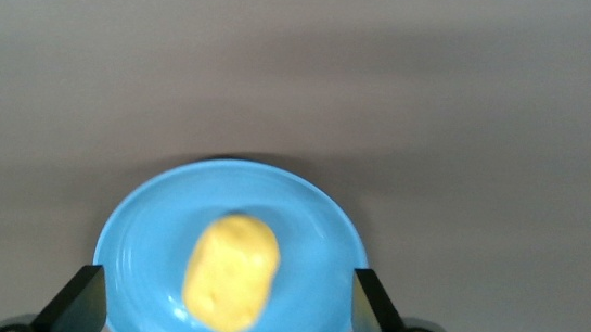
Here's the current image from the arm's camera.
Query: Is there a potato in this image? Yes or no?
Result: yes
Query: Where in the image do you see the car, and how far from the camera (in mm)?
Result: no car in view
